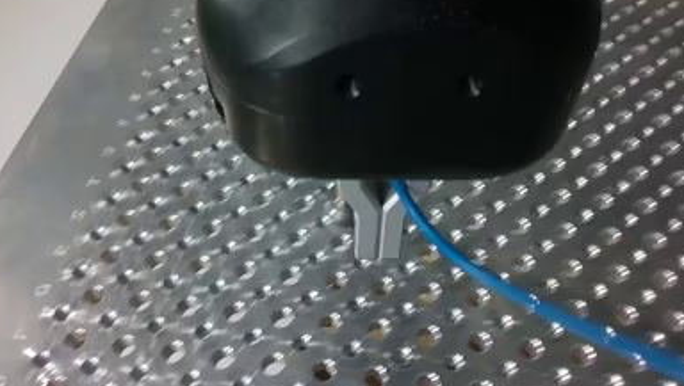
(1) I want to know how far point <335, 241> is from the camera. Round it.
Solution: 10 inches.
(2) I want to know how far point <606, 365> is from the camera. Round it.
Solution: 8 inches.
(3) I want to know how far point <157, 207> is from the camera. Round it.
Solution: 10 inches.
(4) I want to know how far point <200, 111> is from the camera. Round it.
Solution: 12 inches.
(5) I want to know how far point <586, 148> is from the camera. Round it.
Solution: 11 inches.
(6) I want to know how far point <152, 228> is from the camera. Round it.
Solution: 10 inches.
